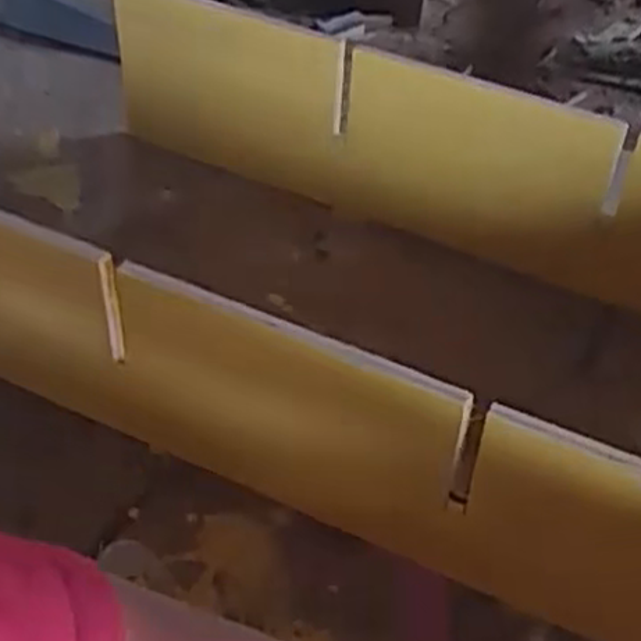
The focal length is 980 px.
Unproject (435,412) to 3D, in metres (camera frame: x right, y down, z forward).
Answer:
(0.077, 0.062, 0.652)

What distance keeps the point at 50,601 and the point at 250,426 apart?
1.476ft

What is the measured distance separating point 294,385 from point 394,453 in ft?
0.287

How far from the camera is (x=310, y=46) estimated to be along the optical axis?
1.011 metres

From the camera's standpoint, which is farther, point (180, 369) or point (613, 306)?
point (613, 306)

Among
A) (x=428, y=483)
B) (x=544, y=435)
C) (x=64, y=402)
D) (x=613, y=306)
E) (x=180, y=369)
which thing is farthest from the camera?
(x=613, y=306)

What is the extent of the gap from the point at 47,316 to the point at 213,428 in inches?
6.61

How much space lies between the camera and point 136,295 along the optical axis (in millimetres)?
748

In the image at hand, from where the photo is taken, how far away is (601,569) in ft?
2.212

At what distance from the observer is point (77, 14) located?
1.536 meters

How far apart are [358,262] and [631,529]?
511mm

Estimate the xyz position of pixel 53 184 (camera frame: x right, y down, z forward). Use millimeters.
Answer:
(-309, -157, 1156)

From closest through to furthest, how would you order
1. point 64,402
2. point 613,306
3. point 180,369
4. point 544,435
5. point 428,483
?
point 544,435 → point 428,483 → point 180,369 → point 64,402 → point 613,306

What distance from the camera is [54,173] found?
1.153 metres

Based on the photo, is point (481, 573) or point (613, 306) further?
point (613, 306)

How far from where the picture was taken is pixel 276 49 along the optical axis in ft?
3.438

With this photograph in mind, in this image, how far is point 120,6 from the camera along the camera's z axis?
4.147ft

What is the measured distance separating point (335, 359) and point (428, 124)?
1.445 ft

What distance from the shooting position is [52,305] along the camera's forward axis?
2.650 feet

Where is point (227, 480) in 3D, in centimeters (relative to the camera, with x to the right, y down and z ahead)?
(-7.8, 13.6, 82.9)

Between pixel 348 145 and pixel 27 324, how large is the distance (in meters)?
0.466

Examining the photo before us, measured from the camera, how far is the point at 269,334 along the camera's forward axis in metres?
0.692

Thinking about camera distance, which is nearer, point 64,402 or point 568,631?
point 568,631
